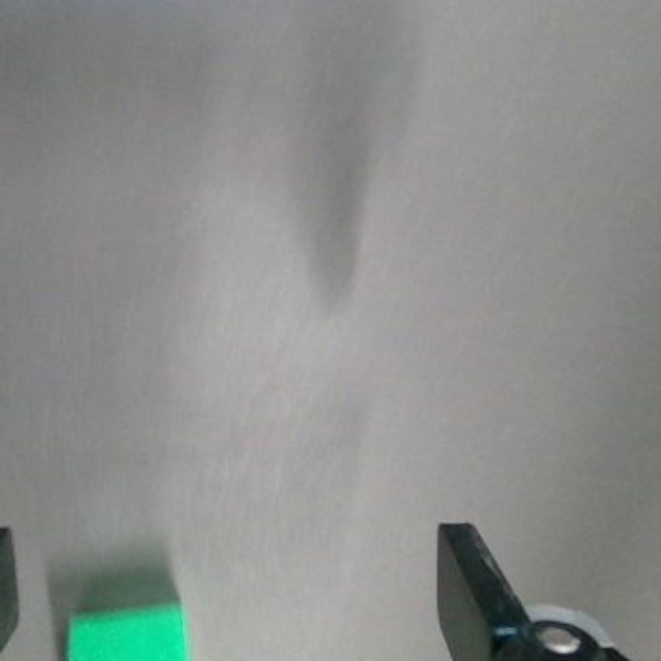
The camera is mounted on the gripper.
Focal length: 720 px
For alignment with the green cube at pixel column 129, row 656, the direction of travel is left.
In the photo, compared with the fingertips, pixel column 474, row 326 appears higher.
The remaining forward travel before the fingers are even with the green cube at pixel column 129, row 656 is 4.9 cm.
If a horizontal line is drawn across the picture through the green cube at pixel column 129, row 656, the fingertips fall above it.
